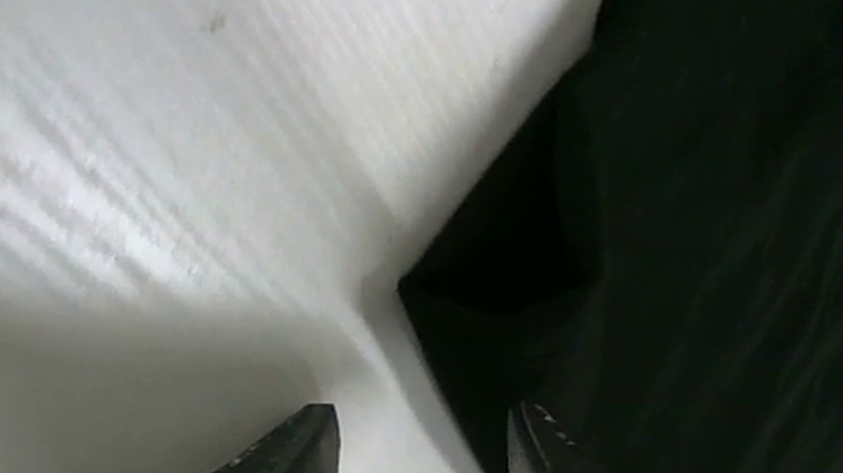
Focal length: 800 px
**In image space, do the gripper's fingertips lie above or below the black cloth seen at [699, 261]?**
below

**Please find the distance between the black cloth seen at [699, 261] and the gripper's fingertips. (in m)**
0.137

